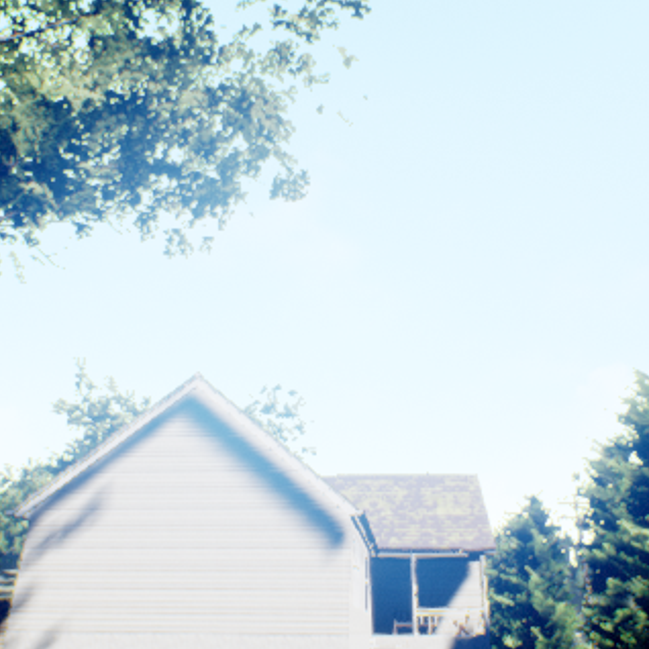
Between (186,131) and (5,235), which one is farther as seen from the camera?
(5,235)

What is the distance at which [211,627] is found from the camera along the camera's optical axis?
19.1 m

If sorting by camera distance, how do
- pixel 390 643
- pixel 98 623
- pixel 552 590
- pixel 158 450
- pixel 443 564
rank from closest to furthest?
pixel 98 623, pixel 158 450, pixel 390 643, pixel 443 564, pixel 552 590

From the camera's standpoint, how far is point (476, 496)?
3237 cm

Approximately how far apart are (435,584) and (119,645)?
52.4 feet

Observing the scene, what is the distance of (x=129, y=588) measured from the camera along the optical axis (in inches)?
780

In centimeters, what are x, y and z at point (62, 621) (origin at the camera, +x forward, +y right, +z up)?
(1966, -773, -881)

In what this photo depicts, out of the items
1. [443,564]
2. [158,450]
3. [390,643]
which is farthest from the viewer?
[443,564]

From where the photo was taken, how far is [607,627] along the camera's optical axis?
71.5 ft

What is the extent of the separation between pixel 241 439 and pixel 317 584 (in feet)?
16.7

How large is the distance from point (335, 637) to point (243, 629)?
267 centimetres

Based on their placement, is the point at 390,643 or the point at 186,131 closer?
the point at 186,131

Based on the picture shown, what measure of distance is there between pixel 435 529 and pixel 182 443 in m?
13.9

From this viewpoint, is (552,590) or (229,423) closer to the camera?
(229,423)

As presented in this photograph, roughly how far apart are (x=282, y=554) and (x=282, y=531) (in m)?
0.65

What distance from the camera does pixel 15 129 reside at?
19.1 m

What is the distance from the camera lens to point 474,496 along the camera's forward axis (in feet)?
106

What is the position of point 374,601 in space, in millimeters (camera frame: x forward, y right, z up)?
(30310, 2382, -12894)

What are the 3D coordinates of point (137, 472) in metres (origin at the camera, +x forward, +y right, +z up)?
(21.34, -5.99, -4.80)

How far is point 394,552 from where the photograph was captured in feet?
93.0

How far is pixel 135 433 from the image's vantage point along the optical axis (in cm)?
2193

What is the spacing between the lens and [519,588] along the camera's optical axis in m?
39.0

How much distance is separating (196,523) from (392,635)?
470 inches
